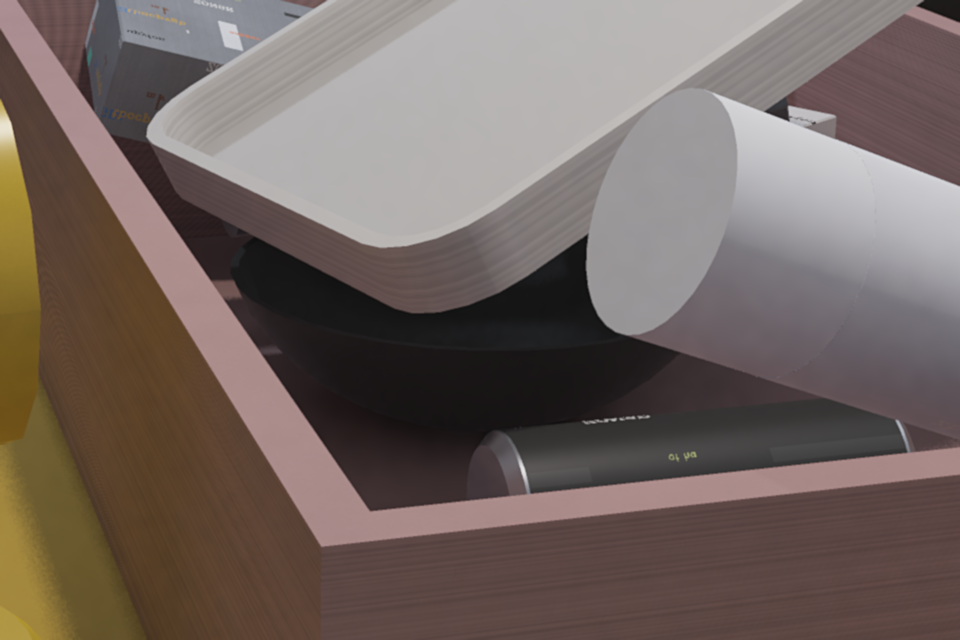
### Less than 43 inches between the lens and the spot at (930, 232)? True or false?
true

### I need to know which is nearer the camera, the spot at (139, 578) or the spot at (27, 99).
The spot at (139, 578) is in front.

### Need depth of the spot at (754, 635) from the camera. Answer in inches. Roughly is fine.
19 inches from the camera.

### Is the spot at (512, 74) nearer to the point the photo was taken from than the spot at (731, 297)? True or false?
false

### how far the spot at (27, 99) from the spot at (512, 74)
Answer in inches. Roughly is fine.
About 7 inches apart.

### Is the spot at (511, 126) less than 10 inches from the camera? True or false?
false

### Tell me the distance between the spot at (930, 232) and the spot at (139, 578). Answer in inches. Roughly is fine.
I get 11 inches.

### I'm wondering how far the spot at (511, 126) is from the spot at (754, 635). Answer in inches. Roughly is fine.
Roughly 11 inches in a straight line.

